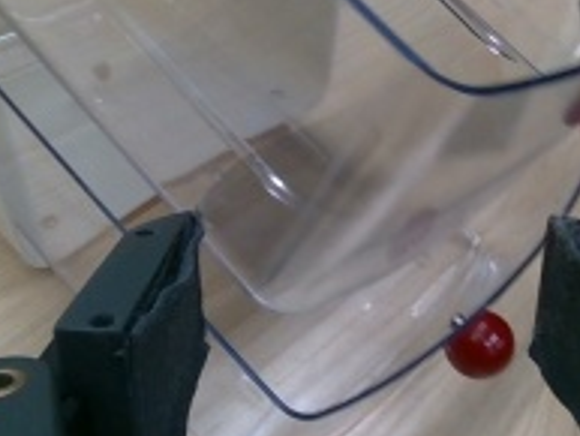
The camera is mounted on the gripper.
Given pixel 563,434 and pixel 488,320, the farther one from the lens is pixel 563,434.
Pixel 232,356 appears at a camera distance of 18.6 cm.
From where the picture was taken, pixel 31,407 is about 6.2 cm away.
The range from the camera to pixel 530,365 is 19.3 cm.
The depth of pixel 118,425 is 6.7 cm.
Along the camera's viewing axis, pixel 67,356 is 6.9 cm out.
